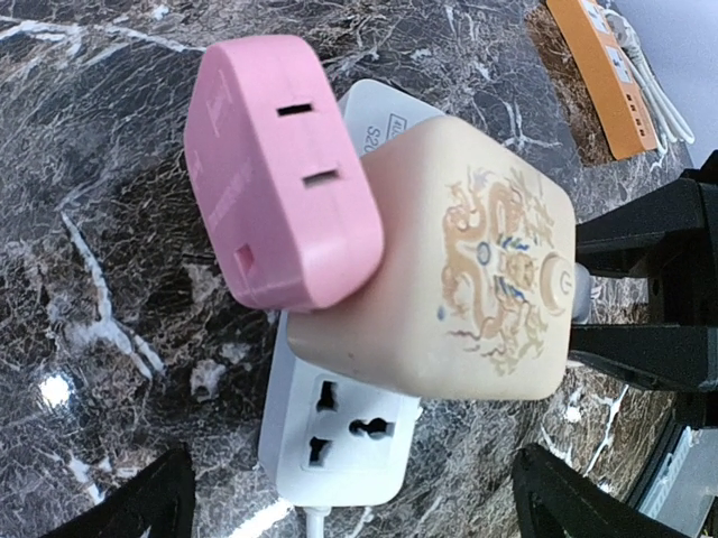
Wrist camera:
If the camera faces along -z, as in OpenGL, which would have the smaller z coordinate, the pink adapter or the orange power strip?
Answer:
The orange power strip
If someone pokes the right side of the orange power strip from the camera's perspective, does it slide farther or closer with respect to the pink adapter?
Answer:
Closer
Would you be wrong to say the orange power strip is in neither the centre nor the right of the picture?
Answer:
Yes
